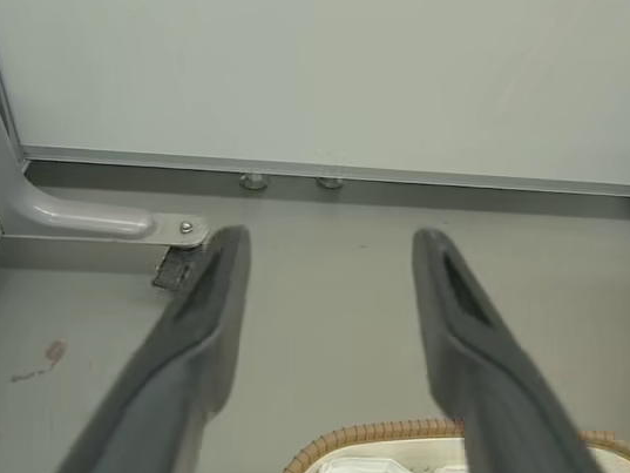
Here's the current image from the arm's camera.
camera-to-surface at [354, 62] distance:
0.611 m.
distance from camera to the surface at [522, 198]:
0.831 m.
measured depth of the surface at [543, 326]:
0.667 m.
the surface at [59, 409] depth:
0.529 m.
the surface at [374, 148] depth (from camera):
0.694 m.
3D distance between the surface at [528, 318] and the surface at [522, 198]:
0.226 m.
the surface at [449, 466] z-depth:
0.418 m.
